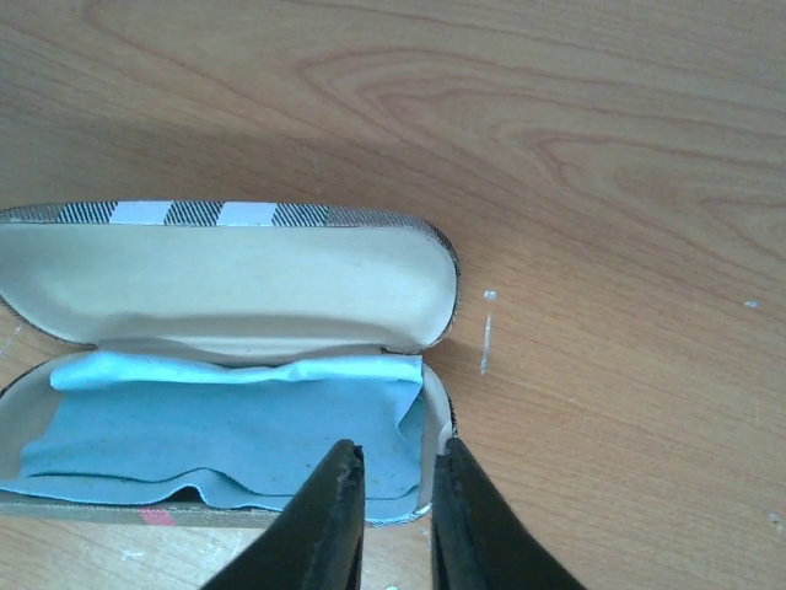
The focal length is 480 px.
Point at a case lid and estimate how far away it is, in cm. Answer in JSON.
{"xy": [198, 279], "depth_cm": 17.4}
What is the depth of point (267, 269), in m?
0.17
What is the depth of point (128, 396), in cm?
17.8
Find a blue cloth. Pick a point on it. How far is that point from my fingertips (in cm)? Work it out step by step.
Where the fingertips would meet: at (400, 456), depth ≈ 9.6 cm
Blue cloth: at (143, 429), depth ≈ 16.9 cm
Forward = object depth - fingertip depth = 16.9 - 9.6 = 7.3 cm
Right of the fingertips ≈ -9.0 cm
Down from the fingertips ≈ 1.6 cm
Distance = sqrt(forward^2 + right^2 + down^2) = sqrt(7.3^2 + (-9.0)^2 + 1.6^2) = 11.7 cm
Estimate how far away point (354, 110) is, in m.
0.19
